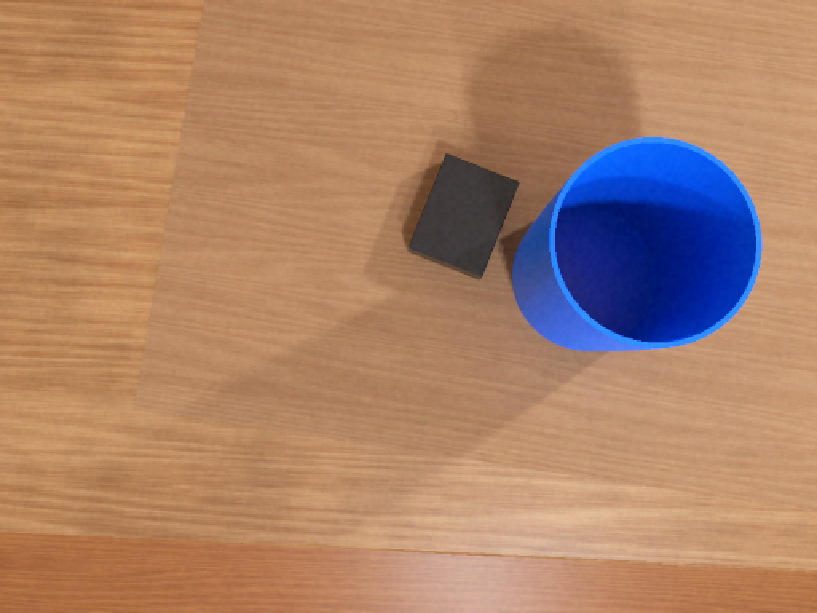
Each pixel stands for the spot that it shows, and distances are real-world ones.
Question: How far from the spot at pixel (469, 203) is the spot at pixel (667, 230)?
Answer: 120 mm

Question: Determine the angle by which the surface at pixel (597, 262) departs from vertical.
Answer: 90 degrees

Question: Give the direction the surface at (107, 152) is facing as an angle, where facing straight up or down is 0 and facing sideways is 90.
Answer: 0 degrees

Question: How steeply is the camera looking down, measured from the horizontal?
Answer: 86 degrees

